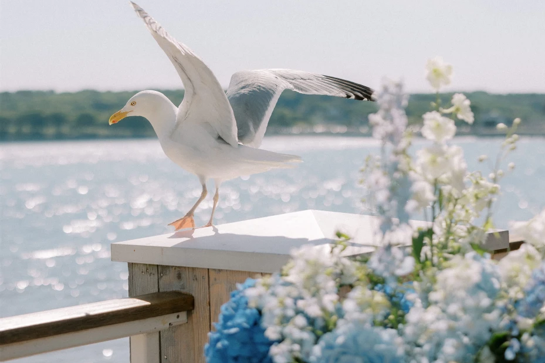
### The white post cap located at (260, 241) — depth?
around 2.60 m

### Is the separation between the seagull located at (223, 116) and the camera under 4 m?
yes

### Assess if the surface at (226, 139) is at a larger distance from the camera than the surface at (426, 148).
yes

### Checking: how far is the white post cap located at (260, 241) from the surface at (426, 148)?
around 0.86 m

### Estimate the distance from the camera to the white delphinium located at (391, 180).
around 1.79 m

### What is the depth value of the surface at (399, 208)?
around 1.79 m

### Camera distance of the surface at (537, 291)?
around 1.79 m

